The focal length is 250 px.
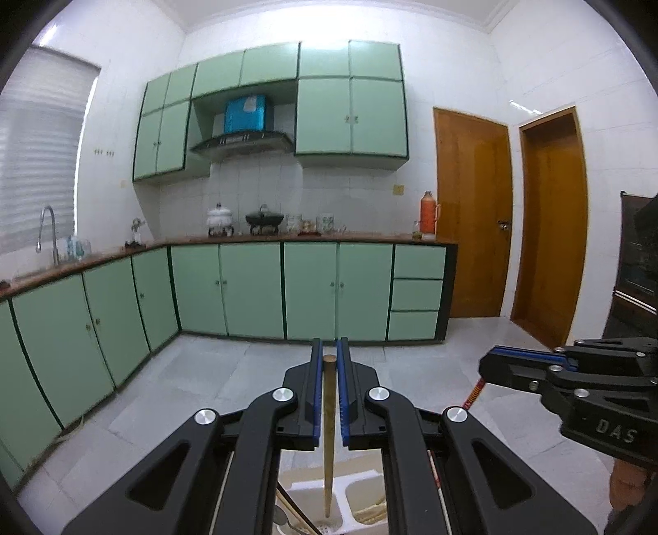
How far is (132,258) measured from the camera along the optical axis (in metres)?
1.258

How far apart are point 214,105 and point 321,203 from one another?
4.435 feet

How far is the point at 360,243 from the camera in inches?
62.84

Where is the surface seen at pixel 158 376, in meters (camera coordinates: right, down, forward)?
(-1.090, 0.616, 1.256)

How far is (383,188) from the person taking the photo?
6.604ft

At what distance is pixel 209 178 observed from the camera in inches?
80.50

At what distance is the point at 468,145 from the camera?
1.849m

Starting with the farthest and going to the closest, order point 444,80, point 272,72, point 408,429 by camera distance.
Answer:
1. point 444,80
2. point 272,72
3. point 408,429

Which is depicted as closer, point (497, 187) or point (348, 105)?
point (348, 105)

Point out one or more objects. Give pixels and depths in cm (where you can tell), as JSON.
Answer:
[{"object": "white plastic divided utensil holder", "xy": [362, 490], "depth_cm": 30.6}, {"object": "plain tan wooden chopstick", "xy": [329, 432]}, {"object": "orange thermos flask", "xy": [428, 212], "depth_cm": 169.7}]

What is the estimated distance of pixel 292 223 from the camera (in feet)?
5.583

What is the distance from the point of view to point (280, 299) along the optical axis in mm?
1726

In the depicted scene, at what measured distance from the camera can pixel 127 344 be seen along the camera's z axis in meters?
1.166

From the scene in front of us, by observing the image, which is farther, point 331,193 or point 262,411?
point 331,193

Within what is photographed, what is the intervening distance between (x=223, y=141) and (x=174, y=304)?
1325 millimetres

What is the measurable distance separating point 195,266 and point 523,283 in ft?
9.729

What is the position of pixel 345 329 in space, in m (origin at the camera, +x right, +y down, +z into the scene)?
(0.119, 0.344, 1.755)

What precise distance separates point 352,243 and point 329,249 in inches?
6.03
